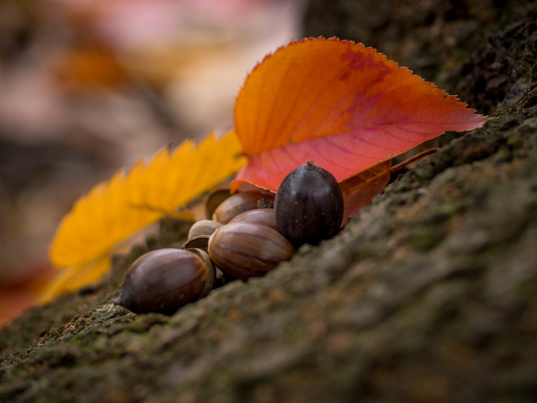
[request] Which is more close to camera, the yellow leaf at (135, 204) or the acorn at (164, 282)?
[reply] acorn
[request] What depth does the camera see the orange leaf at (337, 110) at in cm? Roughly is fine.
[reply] 15
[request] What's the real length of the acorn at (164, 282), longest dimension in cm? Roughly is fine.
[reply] 2
